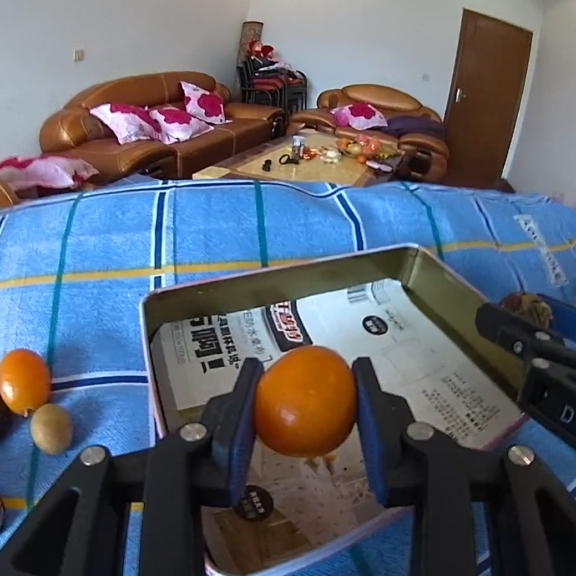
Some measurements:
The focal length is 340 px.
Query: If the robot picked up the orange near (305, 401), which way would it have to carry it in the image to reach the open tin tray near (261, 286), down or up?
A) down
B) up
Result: B)
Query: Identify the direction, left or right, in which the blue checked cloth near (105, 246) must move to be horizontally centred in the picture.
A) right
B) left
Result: A)
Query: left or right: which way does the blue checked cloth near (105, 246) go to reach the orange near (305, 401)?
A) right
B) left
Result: A)
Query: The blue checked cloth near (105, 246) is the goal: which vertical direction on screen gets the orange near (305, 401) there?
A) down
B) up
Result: B)
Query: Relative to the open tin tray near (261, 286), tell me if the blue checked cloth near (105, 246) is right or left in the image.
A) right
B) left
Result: B)
